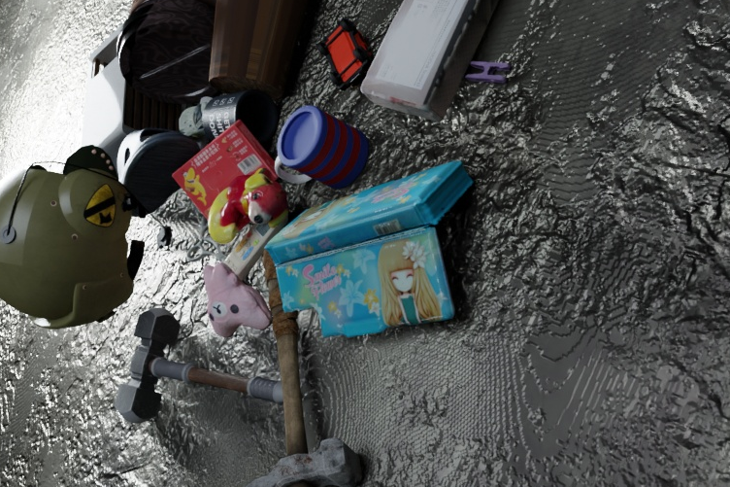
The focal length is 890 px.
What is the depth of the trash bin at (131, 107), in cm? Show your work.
Edge pixels: (103, 41), (175, 129)
Actual span across the line of sight ≈ 17.9 cm
Apparent span = √((175 − 103)² + (129 − 41)²) = 114 px
Depth = focal length × actual span ÷ apparent span = 890 × 17.9 ÷ 114 = 139.7 cm
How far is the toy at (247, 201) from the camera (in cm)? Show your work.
Edge pixels: (207, 221), (284, 190)
Actual span across the line of sight ≈ 10.3 cm
Apparent span = √((284 − 207)² + (221 − 190)²) = 83 px
Depth = focal length × actual span ÷ apparent span = 890 × 10.3 ÷ 83 = 110.4 cm
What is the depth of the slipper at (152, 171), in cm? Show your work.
Edge pixels: (183, 134), (142, 211)
Actual span across the line of sight ≈ 12.5 cm
Apparent span = √((183 − 142)² + (211 − 134)²) = 87 px
Depth = focal length × actual span ÷ apparent span = 890 × 12.5 ÷ 87 = 127.9 cm
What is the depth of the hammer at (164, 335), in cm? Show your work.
Edge pixels: (114, 404), (281, 381)
Actual span across the line of sight ≈ 20.5 cm
Apparent span = √((281 − 114)² + (404 − 381)²) = 169 px
Depth = focal length × actual span ÷ apparent span = 890 × 20.5 ÷ 169 = 108.0 cm
